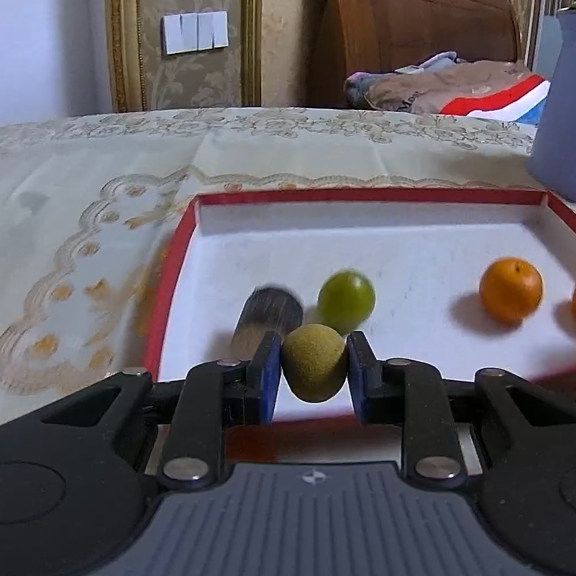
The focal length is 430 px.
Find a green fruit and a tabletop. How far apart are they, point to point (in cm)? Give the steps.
Green fruit: pixel (346, 301), depth ≈ 23.8 cm
Tabletop: pixel (30, 202), depth ≈ 36.6 cm
Offset across the image ≈ 31.1 cm
Depth offset = 36.6 - 23.8 = 12.8 cm
Total distance = √(offset across the image² + depth offset²) = √(31.1² + 12.8²) = 33.6 cm
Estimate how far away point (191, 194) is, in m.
0.377
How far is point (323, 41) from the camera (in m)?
1.178
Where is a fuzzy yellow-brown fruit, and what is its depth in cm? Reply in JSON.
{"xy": [316, 363], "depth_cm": 13.2}
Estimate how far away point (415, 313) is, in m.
0.266
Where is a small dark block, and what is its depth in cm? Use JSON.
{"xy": [269, 317], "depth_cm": 21.1}
